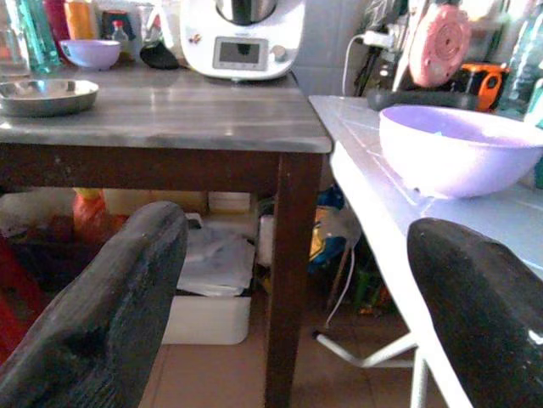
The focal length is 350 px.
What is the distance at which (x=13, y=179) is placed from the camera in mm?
483

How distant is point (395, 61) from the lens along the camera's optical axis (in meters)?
0.76

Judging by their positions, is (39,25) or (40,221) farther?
(40,221)

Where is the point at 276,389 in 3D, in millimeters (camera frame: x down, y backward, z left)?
(422, -774, -4)

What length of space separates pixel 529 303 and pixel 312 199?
1.491ft

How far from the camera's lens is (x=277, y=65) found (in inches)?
30.52

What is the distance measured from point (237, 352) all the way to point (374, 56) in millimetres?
896

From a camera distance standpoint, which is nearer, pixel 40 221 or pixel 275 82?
pixel 275 82

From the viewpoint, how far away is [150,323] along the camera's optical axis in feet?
0.24

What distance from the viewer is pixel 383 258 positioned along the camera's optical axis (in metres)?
0.28

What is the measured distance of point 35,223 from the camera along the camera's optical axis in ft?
3.65

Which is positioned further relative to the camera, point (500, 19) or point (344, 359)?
point (344, 359)

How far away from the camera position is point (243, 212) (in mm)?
1089

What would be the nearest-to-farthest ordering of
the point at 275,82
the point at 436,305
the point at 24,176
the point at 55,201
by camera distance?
the point at 436,305, the point at 24,176, the point at 275,82, the point at 55,201

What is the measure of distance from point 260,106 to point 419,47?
0.34m

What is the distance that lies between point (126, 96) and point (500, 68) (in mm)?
717

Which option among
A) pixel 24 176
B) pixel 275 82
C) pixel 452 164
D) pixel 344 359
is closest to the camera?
pixel 452 164

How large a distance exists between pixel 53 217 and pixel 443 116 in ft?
3.83

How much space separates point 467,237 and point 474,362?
2.7 centimetres

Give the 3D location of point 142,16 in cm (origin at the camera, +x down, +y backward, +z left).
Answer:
(-52.9, -96.3, 37.4)

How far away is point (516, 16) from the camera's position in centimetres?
70.6

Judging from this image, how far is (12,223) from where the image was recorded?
1086mm

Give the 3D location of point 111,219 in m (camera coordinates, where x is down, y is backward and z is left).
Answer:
(0.050, -1.059, 0.505)
